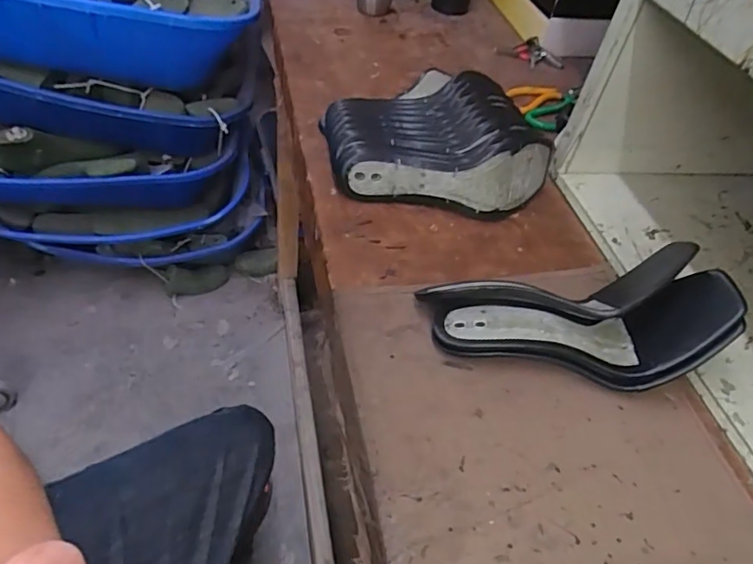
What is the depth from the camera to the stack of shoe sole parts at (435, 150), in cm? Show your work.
Edges: (319, 122), (552, 151)
Actual size across the view: about 27.7 cm
Size in pixels = sqrt((552 - 319)^2 + (151 - 122)^2) = 235 px
Focal length: about 550 px
Distance = focal length * actual size / size in pixels = 550 * 27.7 / 235 = 64.8 cm
